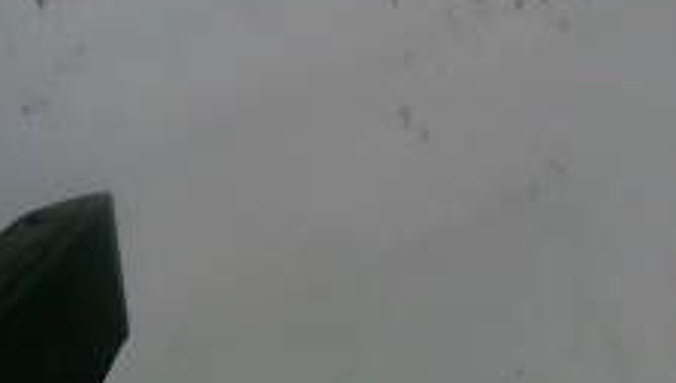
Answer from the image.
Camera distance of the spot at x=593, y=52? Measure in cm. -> 24.0 centimetres
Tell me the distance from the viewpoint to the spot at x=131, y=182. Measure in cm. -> 25.2 centimetres
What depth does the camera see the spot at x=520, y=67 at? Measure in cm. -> 24.1 centimetres
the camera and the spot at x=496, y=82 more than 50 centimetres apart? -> no
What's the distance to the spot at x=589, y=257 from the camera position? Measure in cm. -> 25.0 centimetres
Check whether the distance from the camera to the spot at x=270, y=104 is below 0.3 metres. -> yes
